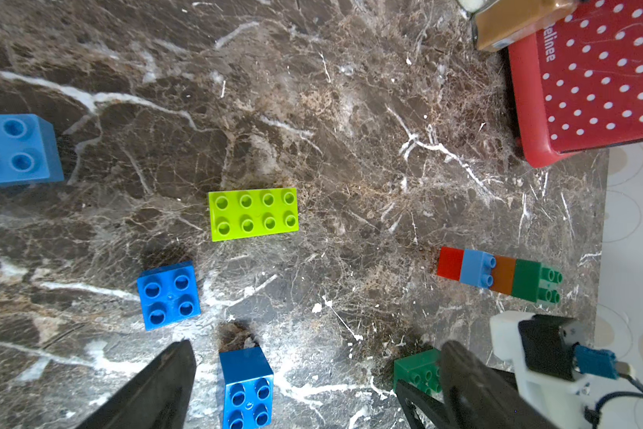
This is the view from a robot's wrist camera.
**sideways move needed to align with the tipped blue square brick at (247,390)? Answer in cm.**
Left 4 cm.

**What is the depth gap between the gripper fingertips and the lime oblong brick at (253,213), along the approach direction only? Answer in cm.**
Approx. 10 cm.

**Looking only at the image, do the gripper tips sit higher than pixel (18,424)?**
Yes.

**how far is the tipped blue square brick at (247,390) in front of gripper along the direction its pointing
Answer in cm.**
Approx. 4 cm.

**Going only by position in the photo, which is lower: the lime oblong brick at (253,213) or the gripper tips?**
The gripper tips.

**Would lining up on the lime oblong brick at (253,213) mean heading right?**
No.

